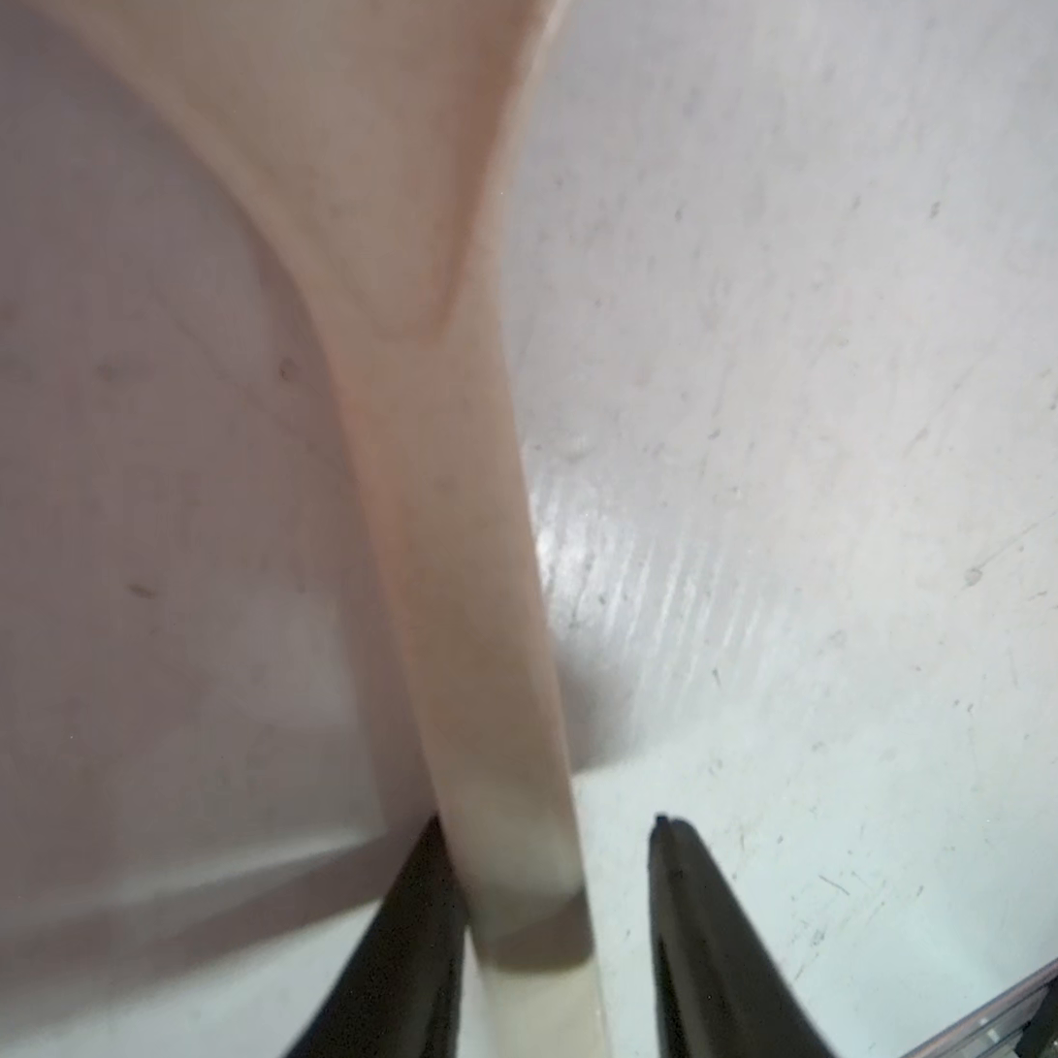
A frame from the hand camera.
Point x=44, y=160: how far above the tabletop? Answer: It's 0.000 m up.
